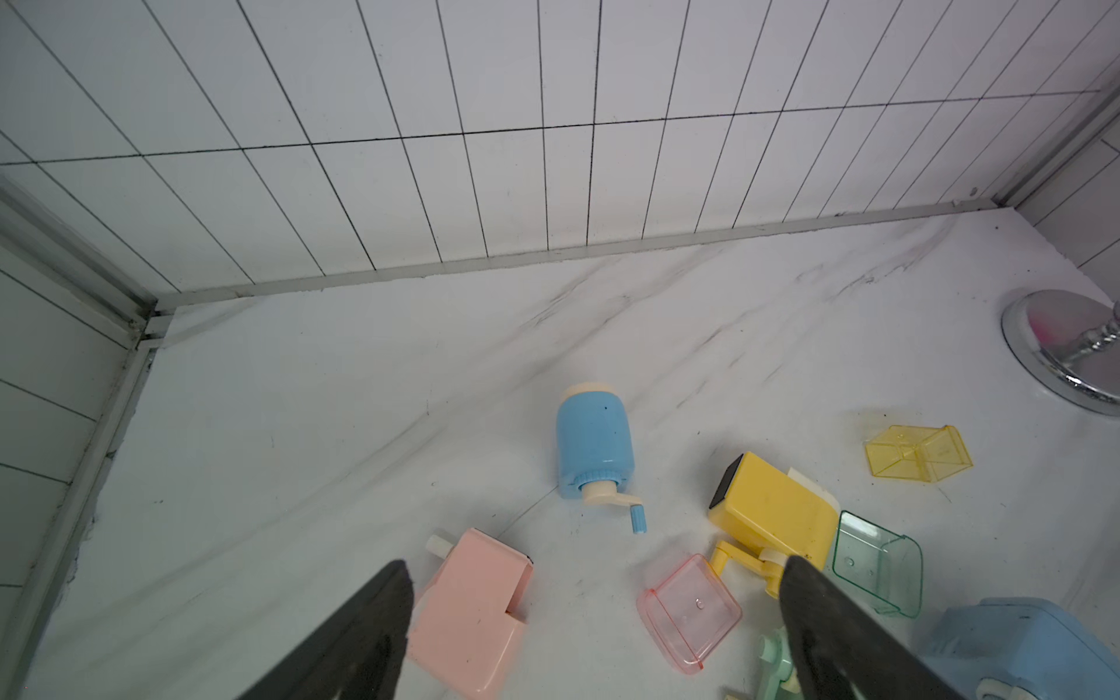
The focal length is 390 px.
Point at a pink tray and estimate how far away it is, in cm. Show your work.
Pixel: (687, 611)
Opposite edges: (655, 643), (726, 588)
Size in pixels = √((726 - 655)² + (643 - 588)²) = 90 px
Physical size ≈ 6.2 cm
Depth = focal length × physical size / size in pixels = 390 × 6.2 / 90 = 26.9 cm
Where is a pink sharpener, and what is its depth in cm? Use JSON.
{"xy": [470, 611], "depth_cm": 24.5}
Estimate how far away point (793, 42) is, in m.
0.364
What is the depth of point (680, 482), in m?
0.347
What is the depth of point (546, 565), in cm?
30.8
